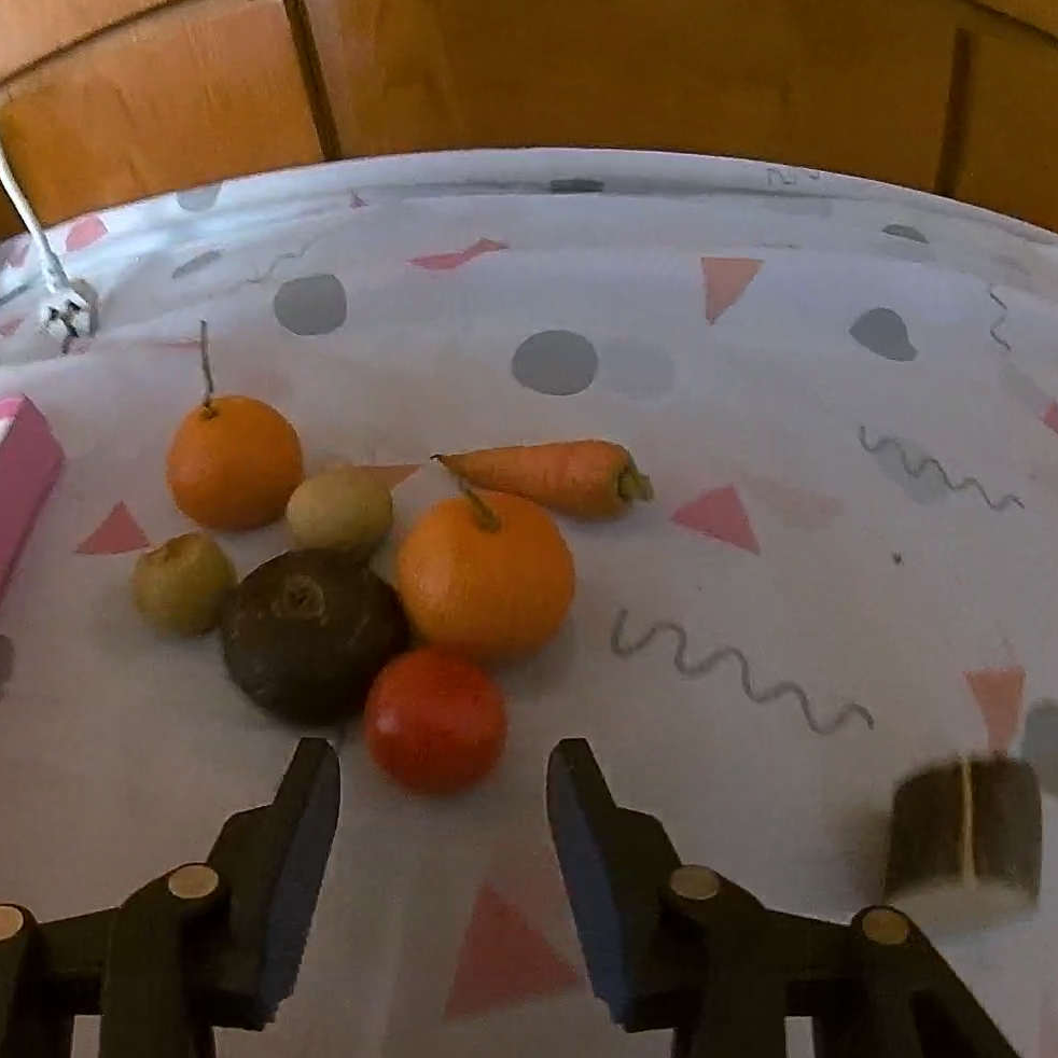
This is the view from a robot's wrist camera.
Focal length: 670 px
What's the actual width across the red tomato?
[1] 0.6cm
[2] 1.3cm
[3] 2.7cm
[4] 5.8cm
[3]

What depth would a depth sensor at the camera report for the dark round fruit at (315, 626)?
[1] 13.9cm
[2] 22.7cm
[1]

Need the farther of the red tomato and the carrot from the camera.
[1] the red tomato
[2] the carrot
[2]

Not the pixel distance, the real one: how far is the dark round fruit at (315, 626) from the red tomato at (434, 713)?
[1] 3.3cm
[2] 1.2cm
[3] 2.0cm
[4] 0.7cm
[1]

